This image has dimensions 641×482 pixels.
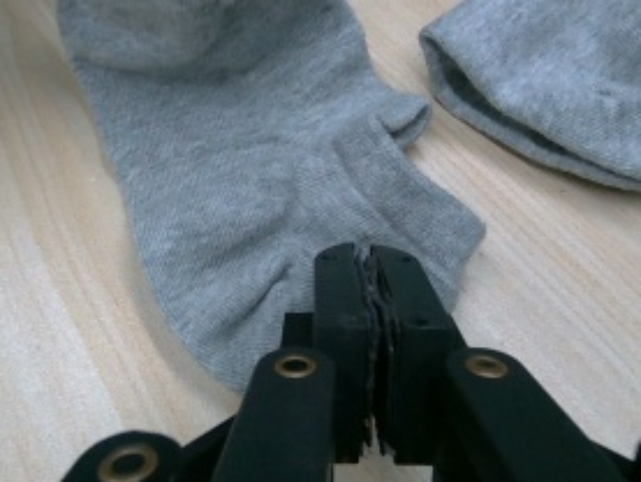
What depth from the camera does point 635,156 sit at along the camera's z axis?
0.122m

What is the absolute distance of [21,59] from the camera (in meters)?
0.155

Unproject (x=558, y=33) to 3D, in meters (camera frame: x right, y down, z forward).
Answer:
(0.066, -0.057, 0.140)

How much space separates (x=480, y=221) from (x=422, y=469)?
0.052 m

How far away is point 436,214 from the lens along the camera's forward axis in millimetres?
102

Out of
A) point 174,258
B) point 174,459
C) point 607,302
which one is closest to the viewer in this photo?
point 174,459

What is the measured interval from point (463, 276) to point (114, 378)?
0.082 m

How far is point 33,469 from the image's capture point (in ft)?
0.328

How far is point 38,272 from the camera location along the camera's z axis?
121 mm

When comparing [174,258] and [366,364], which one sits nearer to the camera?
[366,364]

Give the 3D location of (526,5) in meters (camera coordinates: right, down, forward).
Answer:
(0.055, -0.062, 0.135)

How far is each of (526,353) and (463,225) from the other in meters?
0.035

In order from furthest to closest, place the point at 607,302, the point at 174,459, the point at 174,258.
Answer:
the point at 607,302, the point at 174,258, the point at 174,459

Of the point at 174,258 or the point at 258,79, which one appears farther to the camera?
the point at 258,79

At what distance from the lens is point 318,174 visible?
0.365 ft

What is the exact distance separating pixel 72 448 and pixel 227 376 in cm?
3.9

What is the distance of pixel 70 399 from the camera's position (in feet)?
0.350

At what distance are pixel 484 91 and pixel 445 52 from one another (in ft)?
0.048

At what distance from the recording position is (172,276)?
0.323 ft

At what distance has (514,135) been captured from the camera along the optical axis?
13.5 cm

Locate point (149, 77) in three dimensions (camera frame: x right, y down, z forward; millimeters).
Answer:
(-44, -42, 131)

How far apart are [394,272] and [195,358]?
0.144 ft

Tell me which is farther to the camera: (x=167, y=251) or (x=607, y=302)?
(x=607, y=302)
